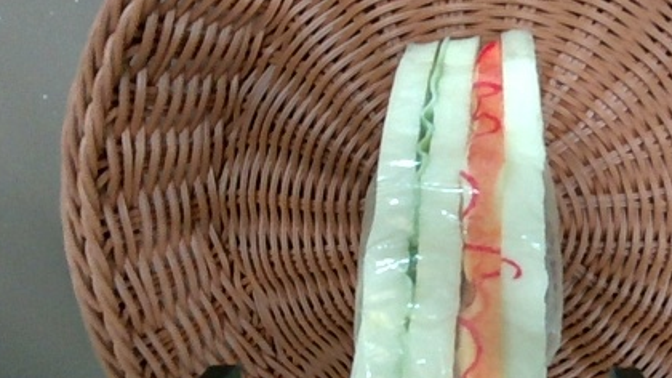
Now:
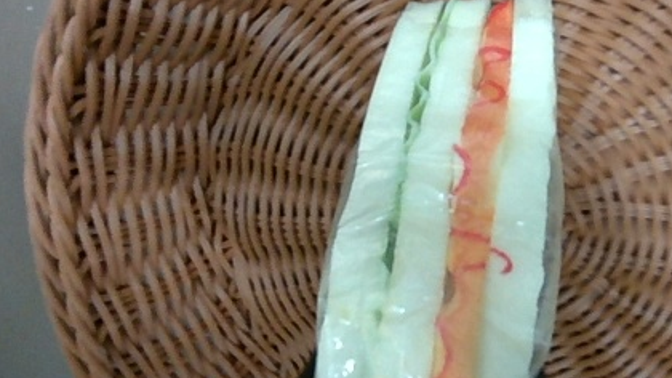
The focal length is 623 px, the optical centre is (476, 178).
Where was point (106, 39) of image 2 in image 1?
[120, 117]
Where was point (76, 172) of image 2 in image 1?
[108, 234]
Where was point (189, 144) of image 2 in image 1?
[201, 197]
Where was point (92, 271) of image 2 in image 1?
[132, 319]
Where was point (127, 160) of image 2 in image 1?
[150, 218]
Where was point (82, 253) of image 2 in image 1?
[122, 304]
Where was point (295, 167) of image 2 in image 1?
[296, 204]
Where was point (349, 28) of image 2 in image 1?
[327, 76]
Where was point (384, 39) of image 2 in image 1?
[359, 82]
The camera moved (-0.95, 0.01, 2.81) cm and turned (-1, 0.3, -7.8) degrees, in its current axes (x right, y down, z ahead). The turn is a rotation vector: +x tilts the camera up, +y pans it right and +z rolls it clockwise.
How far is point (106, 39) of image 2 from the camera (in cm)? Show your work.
Match in image 1: (120, 117)
Lens distortion: small
With the camera's turn undone = (120, 117) rotated by (1, -0.3, 7.8) degrees = (127, 58)
Parallax in x = 127 - 106 = 21 px
Pixels from centre = 127 - 476 = -349 px
Depth = (focal length · move right - pixels from centre · move ahead) / parallax = (623 · (-0.95) - (-349) · 2.81) / 21 = (-591.85 - (-980.69)) / 21 = 388.84 / 21 = 18.5 cm
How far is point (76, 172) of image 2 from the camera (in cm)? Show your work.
Match in image 1: (108, 234)
Lens distortion: small
With the camera's turn undone = (108, 234) rotated by (1, -0.3, 7.8) degrees = (100, 172)
Parallax in x = 100 - 76 = 24 px
Pixels from centre = 100 - 476 = -376 px
Depth = (focal length · move right - pixels from centre · move ahead) / parallax = (623 · (-0.95) - (-376) · 2.81) / 24 = (-591.85 - (-1056.56)) / 24 = 464.71 / 24 = 19.4 cm
